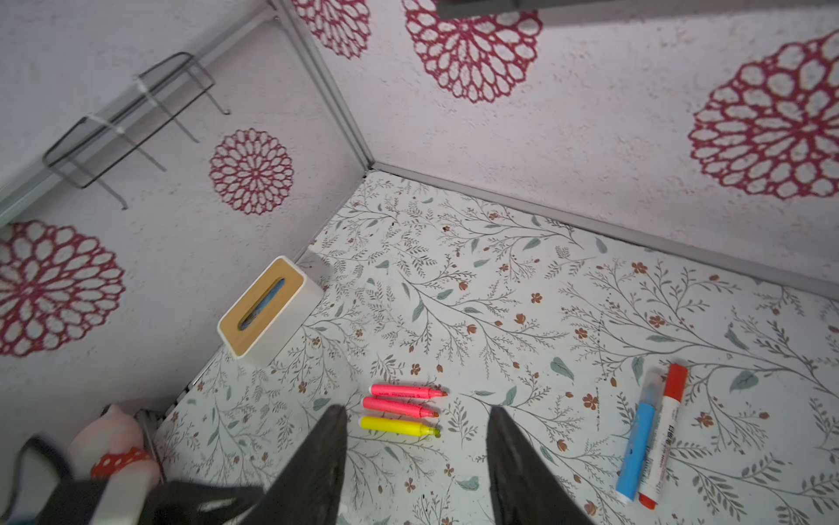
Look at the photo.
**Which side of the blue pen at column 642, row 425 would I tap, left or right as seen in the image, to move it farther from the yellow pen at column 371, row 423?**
left

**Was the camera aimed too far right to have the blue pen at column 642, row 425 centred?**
no

